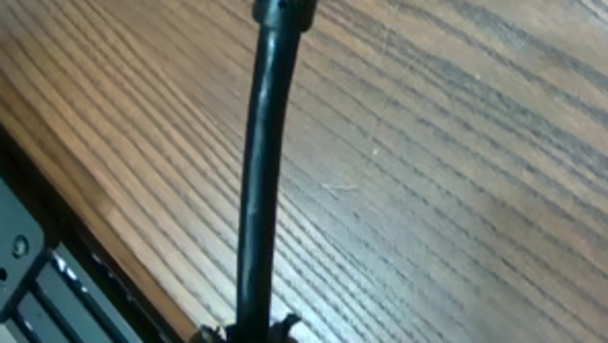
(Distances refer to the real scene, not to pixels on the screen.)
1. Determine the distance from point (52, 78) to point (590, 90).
About 23.1 centimetres.
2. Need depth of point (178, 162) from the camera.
About 28.3 centimetres.
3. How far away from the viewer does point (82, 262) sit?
About 29.2 centimetres.
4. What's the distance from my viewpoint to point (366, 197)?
About 25.0 centimetres.
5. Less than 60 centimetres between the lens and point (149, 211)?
Yes.
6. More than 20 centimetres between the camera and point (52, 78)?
Yes.
